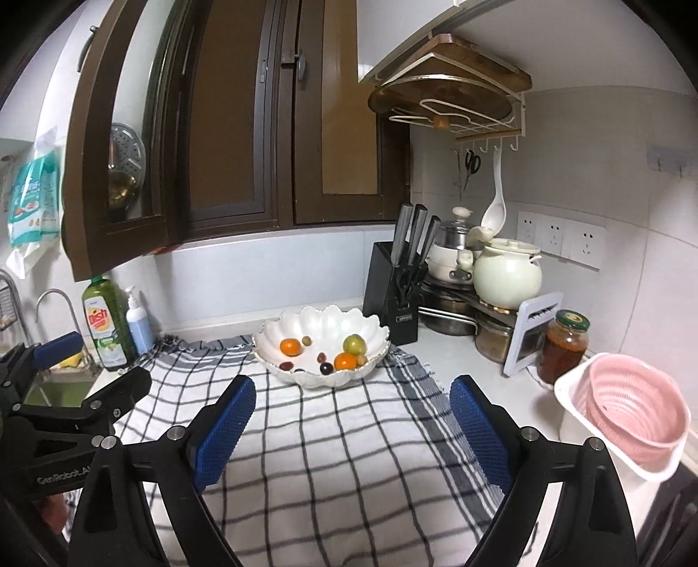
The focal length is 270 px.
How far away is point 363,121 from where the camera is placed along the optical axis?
672 millimetres

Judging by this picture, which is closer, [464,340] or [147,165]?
[147,165]

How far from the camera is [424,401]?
44.4cm

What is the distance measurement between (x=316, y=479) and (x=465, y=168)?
0.75m

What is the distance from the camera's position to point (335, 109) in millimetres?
630

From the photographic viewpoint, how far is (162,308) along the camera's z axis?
0.57 meters

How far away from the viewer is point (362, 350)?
55.5 cm

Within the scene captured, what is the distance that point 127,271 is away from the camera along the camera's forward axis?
1.653 feet

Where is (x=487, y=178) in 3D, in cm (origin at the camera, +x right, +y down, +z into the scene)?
(32.6, -29.9, 55.0)

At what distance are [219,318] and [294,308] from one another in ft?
0.68

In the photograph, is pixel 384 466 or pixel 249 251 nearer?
pixel 384 466

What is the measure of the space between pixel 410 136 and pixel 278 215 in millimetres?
474

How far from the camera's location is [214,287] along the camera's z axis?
0.61 meters

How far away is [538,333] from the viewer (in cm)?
47.6

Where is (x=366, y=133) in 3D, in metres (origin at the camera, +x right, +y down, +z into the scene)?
(0.040, -0.497, 0.690)

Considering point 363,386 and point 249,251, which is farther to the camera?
point 249,251

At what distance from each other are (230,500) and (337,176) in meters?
0.77

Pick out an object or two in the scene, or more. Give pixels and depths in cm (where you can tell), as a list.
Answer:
- pink strainer [632, 410]
- knife block [395, 297]: 59.1 cm
- bowl [320, 318]: 66.5 cm
